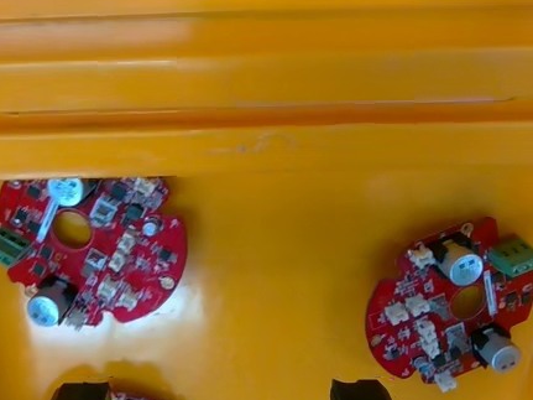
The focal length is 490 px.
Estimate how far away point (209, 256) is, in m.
0.24
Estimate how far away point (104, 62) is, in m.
0.14
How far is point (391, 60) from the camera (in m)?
0.14
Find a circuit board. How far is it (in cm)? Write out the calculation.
Pixel: (430, 296)
Edges: (382, 367), (489, 260)
Size in the image = √((489 − 382)² + (367 − 260)²) = 151 px
Actual size ≈ 7.5 cm
Distance = focal length × actual size / size in the image = 490 × 7.5 / 151 = 24.3 cm
